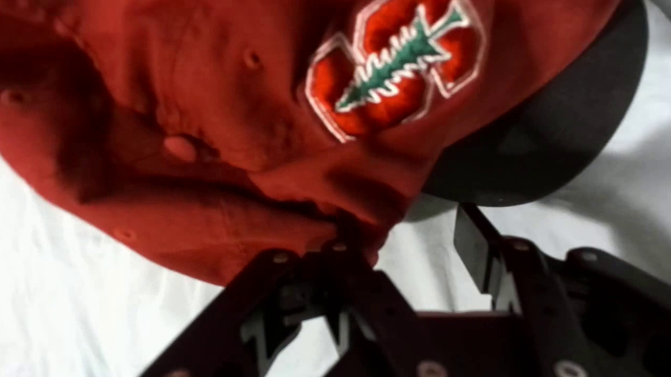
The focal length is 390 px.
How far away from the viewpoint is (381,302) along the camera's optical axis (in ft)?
0.301

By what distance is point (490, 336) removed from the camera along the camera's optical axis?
8.9cm

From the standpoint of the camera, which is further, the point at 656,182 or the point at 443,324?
the point at 656,182

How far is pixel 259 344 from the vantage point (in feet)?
0.325

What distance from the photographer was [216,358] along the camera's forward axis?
8.1 cm

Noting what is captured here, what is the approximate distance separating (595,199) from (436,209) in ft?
0.291

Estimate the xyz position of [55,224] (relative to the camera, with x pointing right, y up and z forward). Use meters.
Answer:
(-0.365, -0.047, 0.511)

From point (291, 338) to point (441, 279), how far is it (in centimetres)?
16.9

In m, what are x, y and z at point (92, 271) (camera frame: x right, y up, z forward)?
(-0.307, -0.105, 0.494)

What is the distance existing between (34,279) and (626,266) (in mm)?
713

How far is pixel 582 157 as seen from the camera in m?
0.210

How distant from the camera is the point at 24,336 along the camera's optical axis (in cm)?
64.1

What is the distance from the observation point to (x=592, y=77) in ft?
0.653

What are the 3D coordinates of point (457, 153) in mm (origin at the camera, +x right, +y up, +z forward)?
(76, 22, 241)

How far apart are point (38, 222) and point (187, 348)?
581 mm

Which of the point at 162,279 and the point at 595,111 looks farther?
the point at 162,279

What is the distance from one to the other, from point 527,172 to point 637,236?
6.4cm

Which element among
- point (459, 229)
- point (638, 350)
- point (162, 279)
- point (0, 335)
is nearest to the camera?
point (638, 350)

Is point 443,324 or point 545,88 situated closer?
point 443,324

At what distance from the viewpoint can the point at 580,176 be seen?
0.701 feet

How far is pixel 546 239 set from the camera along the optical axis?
22.9cm

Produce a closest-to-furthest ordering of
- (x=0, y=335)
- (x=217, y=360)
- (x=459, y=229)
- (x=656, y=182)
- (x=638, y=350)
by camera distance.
(x=217, y=360) < (x=638, y=350) < (x=459, y=229) < (x=656, y=182) < (x=0, y=335)

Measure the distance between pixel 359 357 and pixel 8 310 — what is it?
0.805m
